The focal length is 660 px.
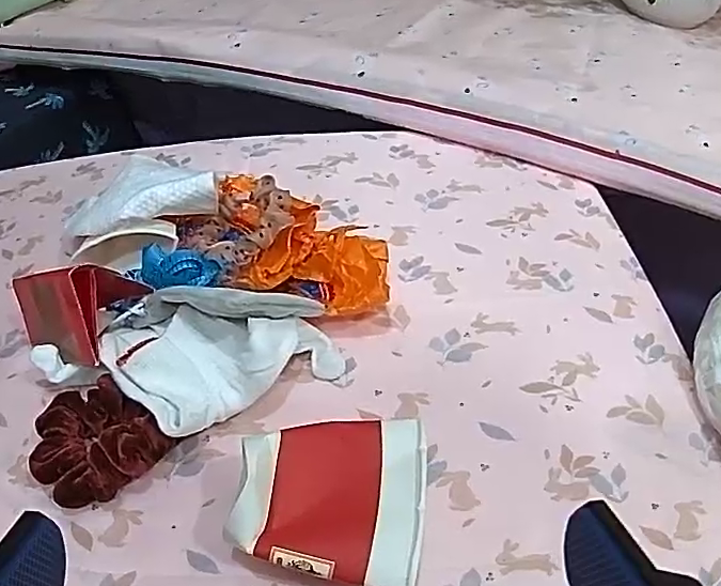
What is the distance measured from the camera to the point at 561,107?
0.539 meters

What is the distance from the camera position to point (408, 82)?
0.571 m

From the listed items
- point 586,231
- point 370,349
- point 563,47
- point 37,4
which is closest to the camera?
point 370,349

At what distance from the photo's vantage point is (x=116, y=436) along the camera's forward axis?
0.306m

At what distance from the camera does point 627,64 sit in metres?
0.645

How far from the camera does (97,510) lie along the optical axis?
0.305m

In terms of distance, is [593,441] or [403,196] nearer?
[593,441]

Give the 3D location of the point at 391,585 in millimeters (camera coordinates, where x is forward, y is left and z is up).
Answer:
(252, -14, -120)

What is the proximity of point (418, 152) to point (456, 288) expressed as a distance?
177mm

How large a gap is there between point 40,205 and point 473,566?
0.456 meters

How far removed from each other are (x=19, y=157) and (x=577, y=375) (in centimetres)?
68.7

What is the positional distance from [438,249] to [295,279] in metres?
0.107

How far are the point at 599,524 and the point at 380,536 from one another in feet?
0.582

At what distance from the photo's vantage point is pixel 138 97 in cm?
87.1

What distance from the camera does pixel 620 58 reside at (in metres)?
0.656

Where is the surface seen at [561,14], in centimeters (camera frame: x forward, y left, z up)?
(75.7, -25.9, 35.3)

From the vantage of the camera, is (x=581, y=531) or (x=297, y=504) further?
(x=297, y=504)

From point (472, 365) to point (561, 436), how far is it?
0.223 feet

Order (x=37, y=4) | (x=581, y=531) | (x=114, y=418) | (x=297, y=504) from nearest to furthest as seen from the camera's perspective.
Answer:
(x=581, y=531)
(x=297, y=504)
(x=114, y=418)
(x=37, y=4)

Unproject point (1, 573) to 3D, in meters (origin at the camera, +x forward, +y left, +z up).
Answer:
(0.084, 0.055, -0.043)

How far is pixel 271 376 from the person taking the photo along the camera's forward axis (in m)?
0.339

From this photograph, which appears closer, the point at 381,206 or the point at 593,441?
the point at 593,441

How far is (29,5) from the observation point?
82.3 centimetres
